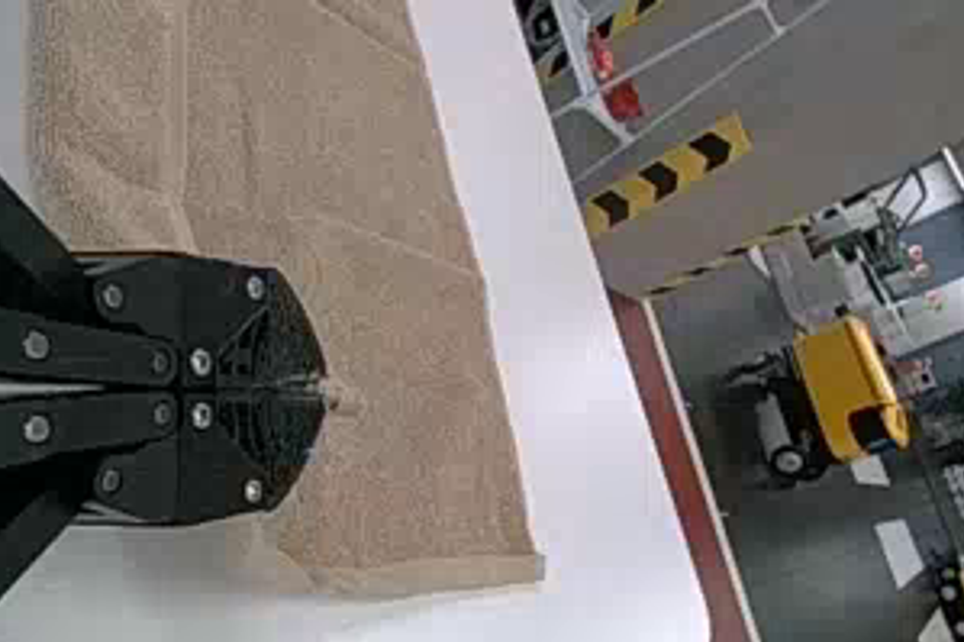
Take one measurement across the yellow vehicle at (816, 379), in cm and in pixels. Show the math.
True size ≈ 74.5 cm
Edges: (801, 336), (844, 461)
Size in the image = √((844 − 801)² + (461 − 336)²) = 132 px
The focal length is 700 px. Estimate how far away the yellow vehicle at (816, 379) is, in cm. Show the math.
Distance = focal length × true size / size in the image = 700 × 74.5 / 132 = 395.1 cm
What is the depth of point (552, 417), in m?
0.50
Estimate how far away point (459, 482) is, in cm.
38.9
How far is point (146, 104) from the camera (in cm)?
31.0
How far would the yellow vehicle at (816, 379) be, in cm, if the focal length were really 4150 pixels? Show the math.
Distance = focal length × true size / size in the image = 4150 × 74.5 / 132 = 2342.2 cm
